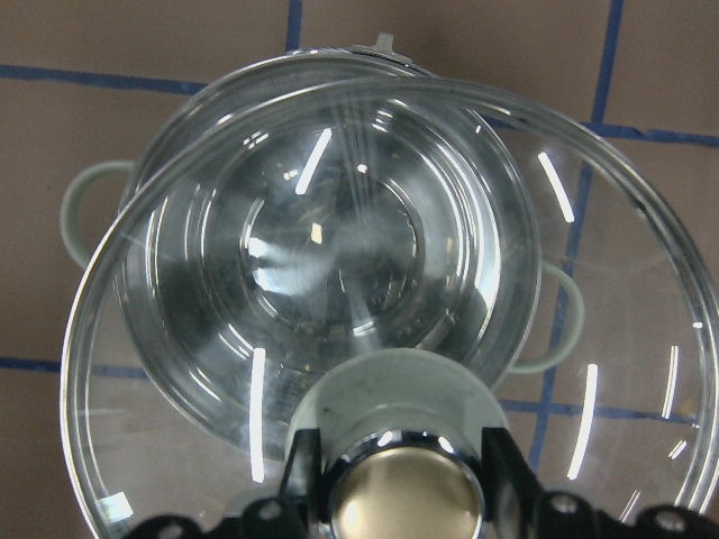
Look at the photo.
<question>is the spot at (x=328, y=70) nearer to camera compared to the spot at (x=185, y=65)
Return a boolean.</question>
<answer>True</answer>
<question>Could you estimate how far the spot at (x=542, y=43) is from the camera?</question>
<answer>15.7 in</answer>
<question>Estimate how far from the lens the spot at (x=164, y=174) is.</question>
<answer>7.4 in</answer>
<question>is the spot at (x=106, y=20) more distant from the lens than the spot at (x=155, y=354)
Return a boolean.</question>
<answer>True</answer>
